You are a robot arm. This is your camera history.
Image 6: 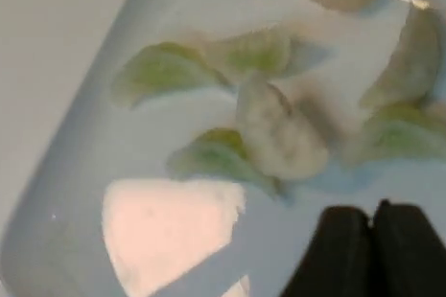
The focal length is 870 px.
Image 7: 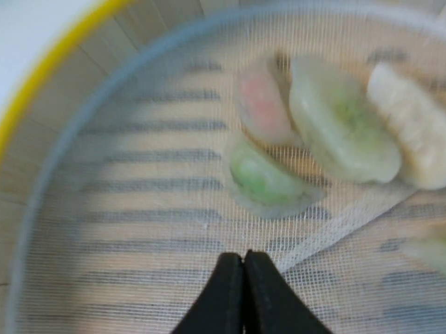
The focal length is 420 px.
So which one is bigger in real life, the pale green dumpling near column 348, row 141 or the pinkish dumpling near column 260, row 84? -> The pale green dumpling
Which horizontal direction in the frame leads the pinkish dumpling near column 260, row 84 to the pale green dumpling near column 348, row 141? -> Right
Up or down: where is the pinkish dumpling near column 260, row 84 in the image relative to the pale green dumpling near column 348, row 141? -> Up
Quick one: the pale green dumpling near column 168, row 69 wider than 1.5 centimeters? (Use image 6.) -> Yes
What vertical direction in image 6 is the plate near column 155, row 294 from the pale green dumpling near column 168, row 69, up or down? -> Down
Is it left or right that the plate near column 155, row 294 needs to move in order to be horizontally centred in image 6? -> Right
